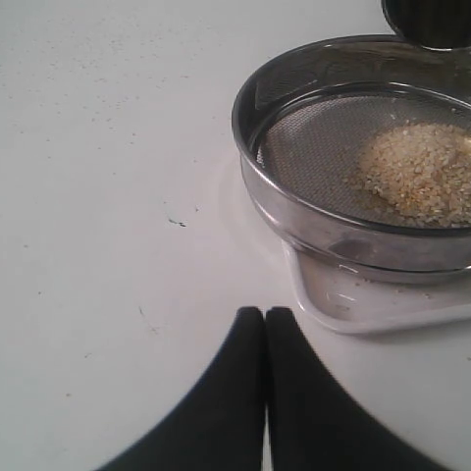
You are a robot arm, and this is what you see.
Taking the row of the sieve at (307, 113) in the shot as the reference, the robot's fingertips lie below it.
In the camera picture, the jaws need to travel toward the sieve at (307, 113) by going up.
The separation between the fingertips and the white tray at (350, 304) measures 16cm.
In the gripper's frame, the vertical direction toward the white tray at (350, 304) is down.
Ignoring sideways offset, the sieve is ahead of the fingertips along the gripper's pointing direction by 29cm.
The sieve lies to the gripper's right.
